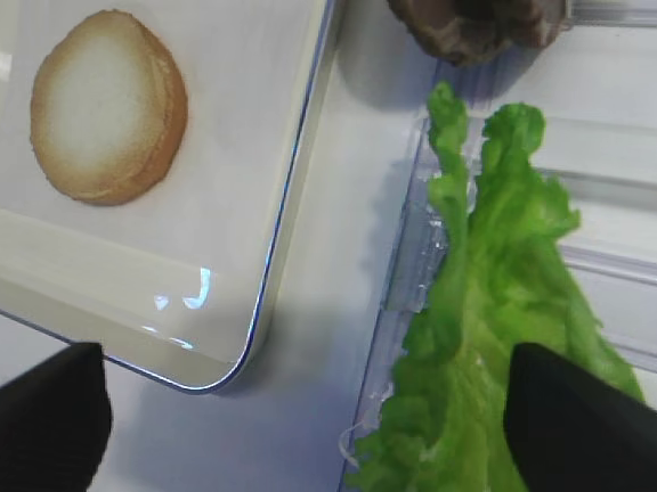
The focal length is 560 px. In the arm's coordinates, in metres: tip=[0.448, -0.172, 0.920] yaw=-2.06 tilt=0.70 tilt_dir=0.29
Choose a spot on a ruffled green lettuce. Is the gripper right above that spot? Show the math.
Ruffled green lettuce: pixel (491, 341)
Spot straight below the gripper: (449, 347)
Offset right in the image ≈ 0.033 m
Offset up in the image ≈ 0.006 m
Image right, in the arm's axes = (cos(yaw), sin(yaw)) = (cos(-2.06), sin(-2.06)) = (-0.470, -0.883)
Image up, in the arm's axes = (-sin(yaw), cos(yaw)) = (0.883, -0.470)
Move = offset right * image right + offset up * image up = 0.033 * (-0.470, -0.883) + 0.006 * (0.883, -0.470) = (-0.010, -0.032) m
New position = tip + move = (0.448, -0.172) + (-0.010, -0.032) = (0.438, -0.204) m
Distance to move = sqrt((-0.010)^2 + (-0.032)^2) = 0.034 m
Lined up (within 0.02 m)? 0.034 >= 0.02, so no
